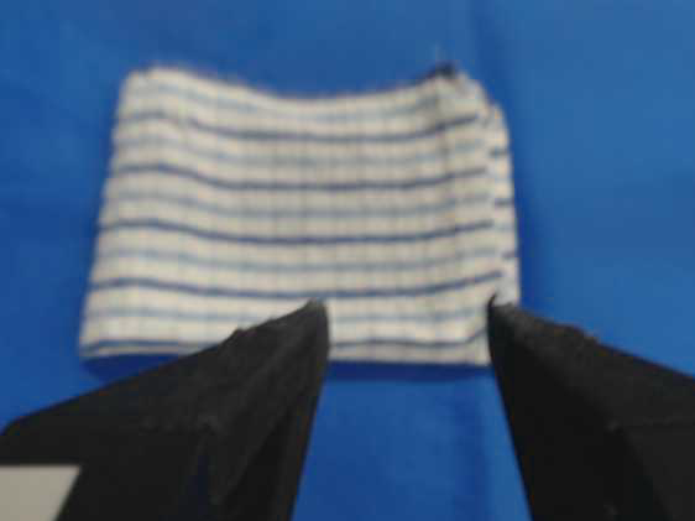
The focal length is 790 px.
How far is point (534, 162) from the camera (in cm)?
37.9
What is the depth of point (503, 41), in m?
0.409
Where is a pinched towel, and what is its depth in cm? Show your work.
Location: (256, 203)
Edge pixels: (101, 208), (513, 216)
Size in pixels = sqrt((513 - 101)**2 + (216 - 208)**2) = 412 px
Actual size ~ 18.4 cm
Distance = focal length * actual size / size in pixels = 790 * 18.4 / 412 = 35.3 cm
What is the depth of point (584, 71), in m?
0.403
